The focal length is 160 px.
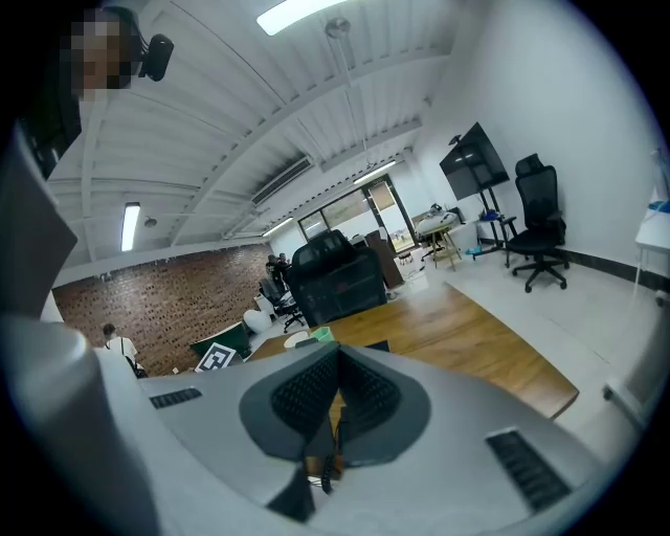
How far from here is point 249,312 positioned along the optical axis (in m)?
3.41

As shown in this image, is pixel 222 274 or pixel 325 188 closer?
pixel 222 274

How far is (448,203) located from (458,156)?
1.61 m

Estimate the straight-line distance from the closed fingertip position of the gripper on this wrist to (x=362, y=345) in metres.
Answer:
0.39

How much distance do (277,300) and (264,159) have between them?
8.018 ft

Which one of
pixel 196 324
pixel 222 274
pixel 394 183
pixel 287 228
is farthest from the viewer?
pixel 287 228

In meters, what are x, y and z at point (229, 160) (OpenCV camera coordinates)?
(-1.366, -1.329, 1.552)

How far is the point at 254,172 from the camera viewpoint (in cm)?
225.2

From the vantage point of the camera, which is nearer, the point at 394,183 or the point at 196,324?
the point at 196,324

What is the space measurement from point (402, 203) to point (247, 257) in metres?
4.51

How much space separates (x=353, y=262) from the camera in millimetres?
721

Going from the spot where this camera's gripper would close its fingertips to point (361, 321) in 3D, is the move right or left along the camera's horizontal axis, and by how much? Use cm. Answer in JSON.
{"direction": "right", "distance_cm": 10.1}

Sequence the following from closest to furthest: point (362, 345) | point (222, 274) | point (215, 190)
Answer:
1. point (362, 345)
2. point (215, 190)
3. point (222, 274)

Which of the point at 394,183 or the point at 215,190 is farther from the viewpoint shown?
the point at 394,183

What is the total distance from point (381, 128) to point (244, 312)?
4988 millimetres

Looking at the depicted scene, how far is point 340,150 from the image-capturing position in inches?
105.40

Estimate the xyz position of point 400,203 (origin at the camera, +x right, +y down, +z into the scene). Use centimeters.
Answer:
(162.5, -159.6, 376.0)

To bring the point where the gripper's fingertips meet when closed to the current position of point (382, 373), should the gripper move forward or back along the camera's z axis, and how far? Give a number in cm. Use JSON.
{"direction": "back", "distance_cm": 3.0}

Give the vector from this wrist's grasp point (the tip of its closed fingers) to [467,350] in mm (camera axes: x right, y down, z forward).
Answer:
(275, 122, 141)

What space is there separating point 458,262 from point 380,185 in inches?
108.10

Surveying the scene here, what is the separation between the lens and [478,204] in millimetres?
1937

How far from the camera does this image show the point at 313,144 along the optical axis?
223.1cm

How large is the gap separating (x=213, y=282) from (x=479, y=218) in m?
4.96

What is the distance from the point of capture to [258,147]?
5.742 ft

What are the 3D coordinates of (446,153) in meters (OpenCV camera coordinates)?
(1.898, -1.952, 2.074)

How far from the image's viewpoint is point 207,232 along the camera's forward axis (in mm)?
3131

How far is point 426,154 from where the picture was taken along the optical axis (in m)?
2.69
